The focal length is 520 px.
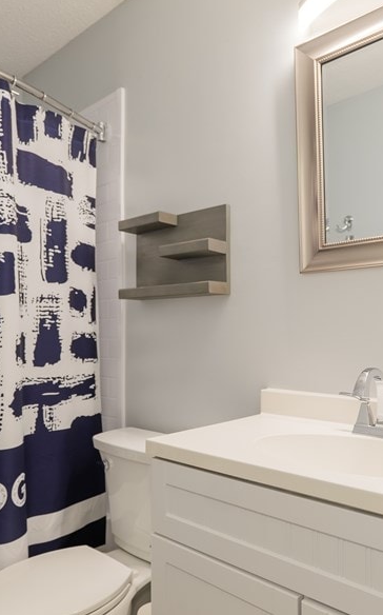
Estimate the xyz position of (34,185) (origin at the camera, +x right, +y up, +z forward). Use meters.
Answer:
(-0.56, 0.43, 1.86)

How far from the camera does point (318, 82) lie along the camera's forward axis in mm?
1460

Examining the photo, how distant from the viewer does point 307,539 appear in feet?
2.97

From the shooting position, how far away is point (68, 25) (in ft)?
7.33

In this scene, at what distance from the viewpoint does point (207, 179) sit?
1754 mm

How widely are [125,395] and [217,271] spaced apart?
652 mm

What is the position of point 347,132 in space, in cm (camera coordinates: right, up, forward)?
(42, 47, 141)

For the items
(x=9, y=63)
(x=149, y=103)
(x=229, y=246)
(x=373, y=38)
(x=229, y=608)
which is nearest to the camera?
(x=229, y=608)

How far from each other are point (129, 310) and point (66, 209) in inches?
17.8

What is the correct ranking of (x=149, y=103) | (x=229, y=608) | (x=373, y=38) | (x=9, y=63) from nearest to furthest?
(x=229, y=608) → (x=373, y=38) → (x=149, y=103) → (x=9, y=63)

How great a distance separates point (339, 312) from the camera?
141cm

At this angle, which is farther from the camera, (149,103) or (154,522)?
(149,103)

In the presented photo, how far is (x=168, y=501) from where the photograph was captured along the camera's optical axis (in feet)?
3.76

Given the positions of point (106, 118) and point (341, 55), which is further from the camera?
point (106, 118)

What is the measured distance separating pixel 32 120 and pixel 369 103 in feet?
3.77

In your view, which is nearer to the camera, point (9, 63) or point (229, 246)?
point (229, 246)

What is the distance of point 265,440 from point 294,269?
53cm

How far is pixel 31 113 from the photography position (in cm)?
186

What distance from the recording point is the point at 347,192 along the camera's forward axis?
1407mm

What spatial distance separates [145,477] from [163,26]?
1.59m

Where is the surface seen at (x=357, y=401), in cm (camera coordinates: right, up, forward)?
(42, -24, 133)

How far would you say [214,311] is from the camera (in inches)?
67.5

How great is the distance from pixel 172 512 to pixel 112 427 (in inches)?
37.3
